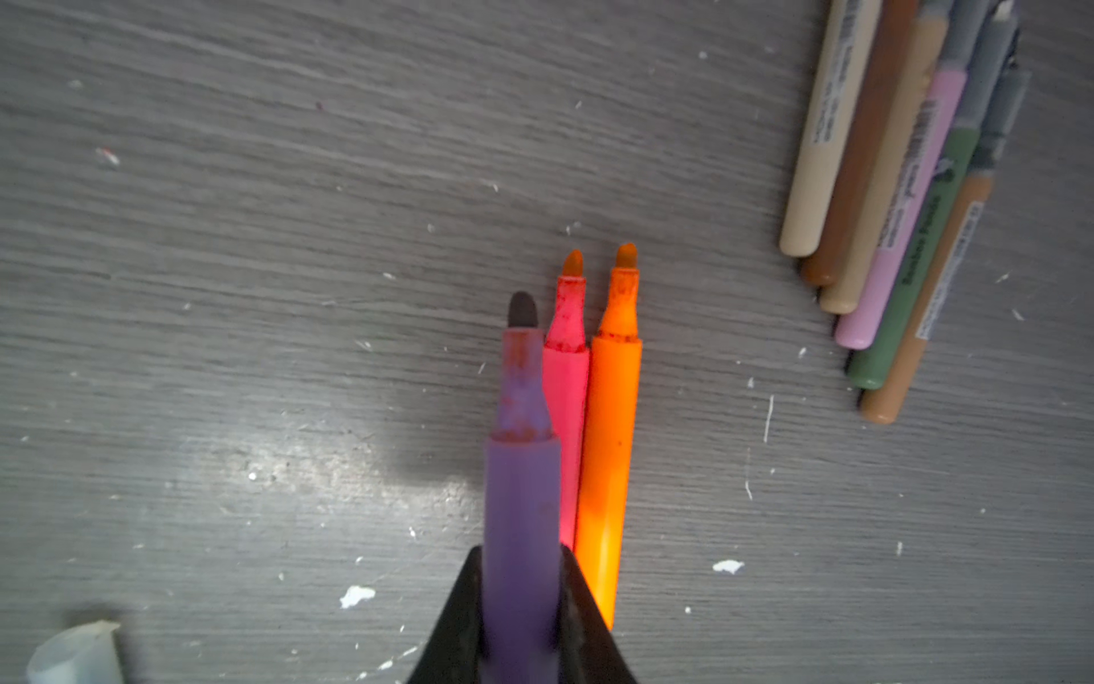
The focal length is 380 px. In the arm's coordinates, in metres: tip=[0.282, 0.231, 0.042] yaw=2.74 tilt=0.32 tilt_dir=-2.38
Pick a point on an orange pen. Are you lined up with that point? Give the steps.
Orange pen: at (617, 345)
Spot straight below the gripper: (531, 563)
Error right in the image ≈ 0.026 m
Error up in the image ≈ 0.048 m
Image right, in the arm's axes = (cos(yaw), sin(yaw)) = (cos(2.74), sin(2.74)) = (-0.920, 0.391)
Image up, in the arm's axes = (-sin(yaw), cos(yaw)) = (-0.391, -0.920)
Move = error right × image right + error up × image up = 0.026 × (-0.920, 0.391) + 0.048 × (-0.391, -0.920) = (-0.043, -0.034) m
Goal = tip + move = (0.282, 0.231) + (-0.043, -0.034) = (0.239, 0.197) m
Length of the move = √((-0.043)² + (-0.034)²) = 0.055 m
Lined up (within 0.02 m)? 0.055 ≥ 0.02, so no
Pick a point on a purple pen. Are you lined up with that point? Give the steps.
Purple pen: at (510, 632)
Spot straight below the gripper: (531, 563)
Error right in the image ≈ -0.007 m
Error up in the image ≈ 0.007 m (measured parallel to the ground, though from here the point appears below the landing spot)
Image right, in the arm's axes = (cos(yaw), sin(yaw)) = (cos(2.74), sin(2.74)) = (-0.920, 0.391)
Image up, in the arm's axes = (-sin(yaw), cos(yaw)) = (-0.391, -0.920)
Move = error right × image right + error up × image up = -0.007 × (-0.920, 0.391) + 0.007 × (-0.391, -0.920) = (0.004, -0.009) m
Goal = tip + move = (0.282, 0.231) + (0.004, -0.009) = (0.286, 0.222) m
Length of the move = √(0.004² + (-0.009)²) = 0.010 m
Lined up (within 0.02 m)? 0.010 < 0.02, so yes
